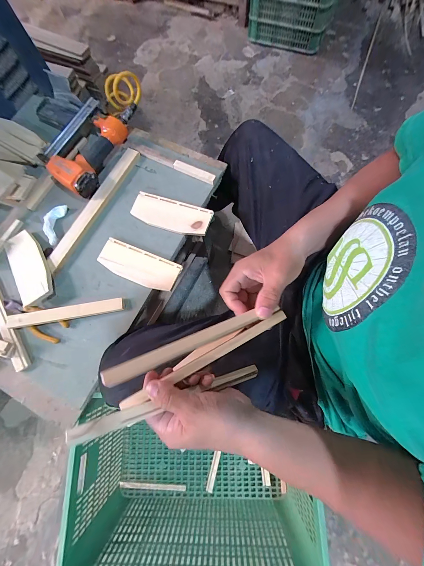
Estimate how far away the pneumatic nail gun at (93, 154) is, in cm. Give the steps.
Endpoints: (134, 102), (78, 196)
Actual span ≈ 26.5 cm
Span in pixels = √((134 − 78)² + (196 − 102)²) = 109 px
Focal length ≈ 230 px
Depth = focal length × actual span / span in pixels = 230 × 26.5 / 109 = 55.9 cm
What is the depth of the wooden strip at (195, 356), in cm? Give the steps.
Endpoints: (119, 407), (281, 310)
Actual span ≈ 23.3 cm
Span in pixels = √((281 − 119)² + (407 − 310)²) = 189 px
Depth = focal length × actual span / span in pixels = 230 × 23.3 / 189 = 28.4 cm
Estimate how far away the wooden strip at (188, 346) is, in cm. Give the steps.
Endpoints: (102, 381), (256, 315)
Actual span ≈ 20.3 cm
Span in pixels = √((256 − 102)² + (381 − 315)²) = 168 px
Depth = focal length × actual span / span in pixels = 230 × 20.3 / 168 = 27.8 cm
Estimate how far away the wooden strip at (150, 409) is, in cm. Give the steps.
Endpoints: (66, 439), (256, 369)
Actual span ≈ 24.0 cm
Span in pixels = √((256 − 66)² + (439 − 369)²) = 202 px
Depth = focal length × actual span / span in pixels = 230 × 24.0 / 202 = 27.3 cm
